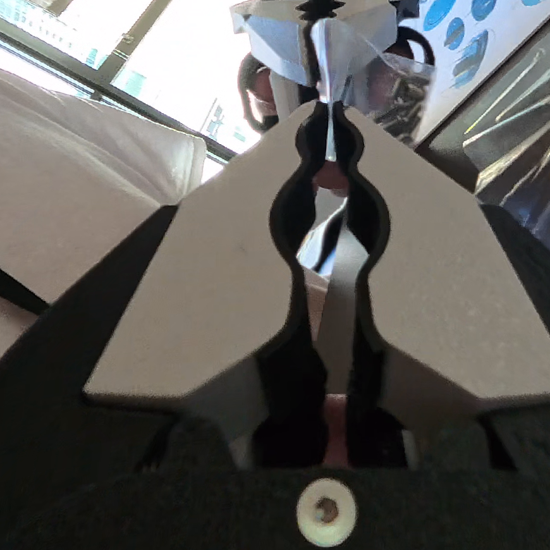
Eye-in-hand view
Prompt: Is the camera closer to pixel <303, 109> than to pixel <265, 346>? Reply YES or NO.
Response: NO.

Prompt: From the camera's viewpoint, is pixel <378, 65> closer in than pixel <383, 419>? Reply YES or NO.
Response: YES.

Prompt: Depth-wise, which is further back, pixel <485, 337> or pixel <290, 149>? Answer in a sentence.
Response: Ranking pixel <485, 337> and pixel <290, 149> by depth, the farther comes out as pixel <290, 149>.

